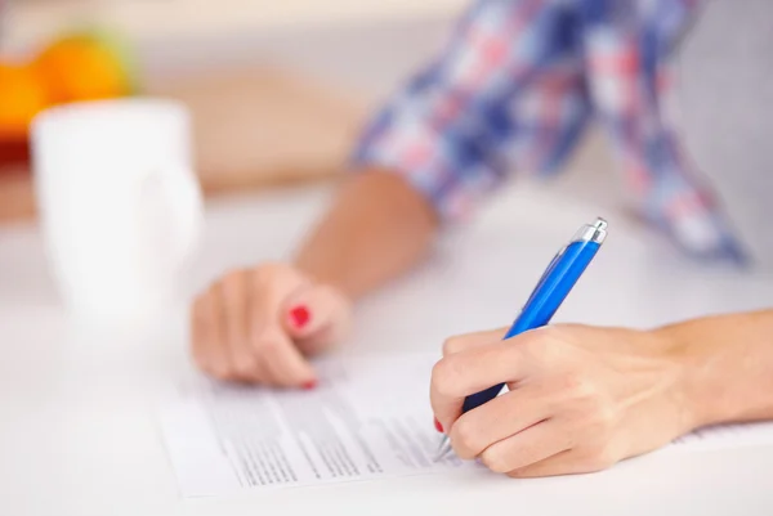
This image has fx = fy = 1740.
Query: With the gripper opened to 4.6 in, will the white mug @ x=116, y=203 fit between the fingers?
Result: yes
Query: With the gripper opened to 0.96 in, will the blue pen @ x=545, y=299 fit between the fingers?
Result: yes
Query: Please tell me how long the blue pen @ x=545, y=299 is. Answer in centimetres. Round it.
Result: approx. 12 cm
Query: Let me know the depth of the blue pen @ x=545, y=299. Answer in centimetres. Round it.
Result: approx. 71 cm
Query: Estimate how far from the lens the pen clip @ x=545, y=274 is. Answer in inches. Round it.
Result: approx. 28 in
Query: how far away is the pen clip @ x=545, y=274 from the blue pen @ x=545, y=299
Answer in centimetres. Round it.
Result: approx. 1 cm
